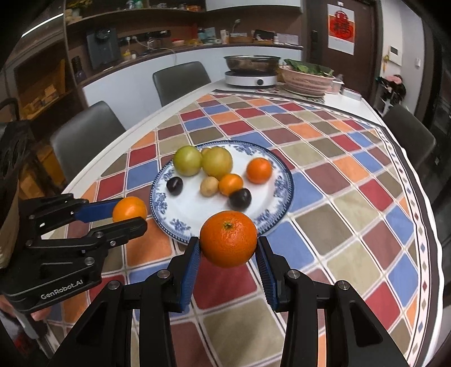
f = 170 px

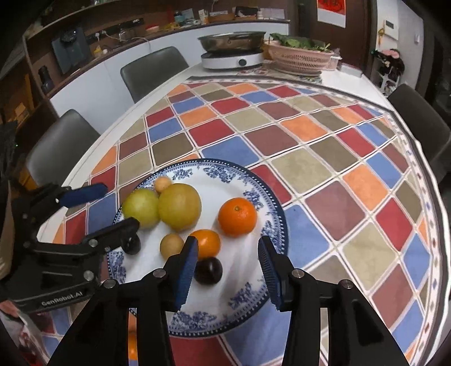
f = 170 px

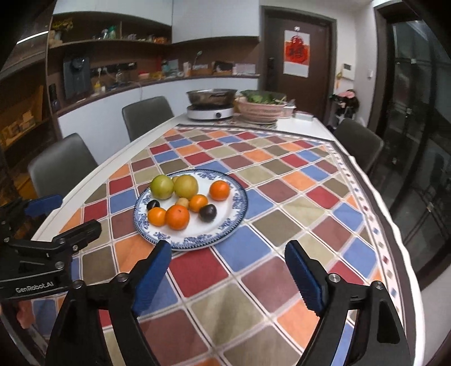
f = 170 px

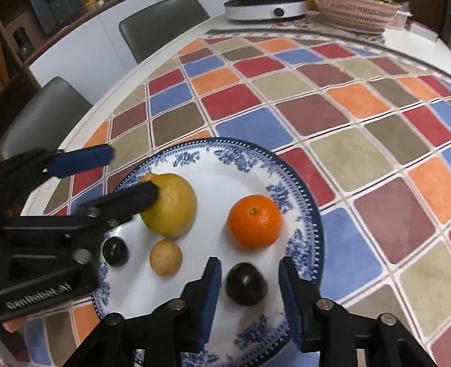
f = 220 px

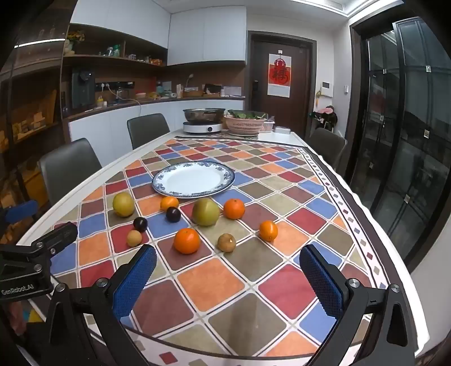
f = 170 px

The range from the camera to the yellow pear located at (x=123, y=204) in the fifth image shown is 11.6 in.
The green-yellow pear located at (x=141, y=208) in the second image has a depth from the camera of 6.9 in.
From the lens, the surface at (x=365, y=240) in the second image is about 6.2 in away.
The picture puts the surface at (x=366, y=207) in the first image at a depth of 8.6 in.
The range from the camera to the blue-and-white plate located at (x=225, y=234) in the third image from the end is 10.3 in.
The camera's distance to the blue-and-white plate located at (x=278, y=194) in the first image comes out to 9.4 in.
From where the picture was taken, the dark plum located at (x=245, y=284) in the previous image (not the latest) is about 4.4 in away.
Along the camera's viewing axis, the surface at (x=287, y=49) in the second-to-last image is 13.8 in out.
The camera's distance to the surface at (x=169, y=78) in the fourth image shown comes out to 14.8 in.
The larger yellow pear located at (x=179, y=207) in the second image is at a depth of 6.6 in.
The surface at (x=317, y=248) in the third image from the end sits 9.8 in from the camera.
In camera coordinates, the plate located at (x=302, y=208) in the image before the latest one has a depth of 6.3 in.
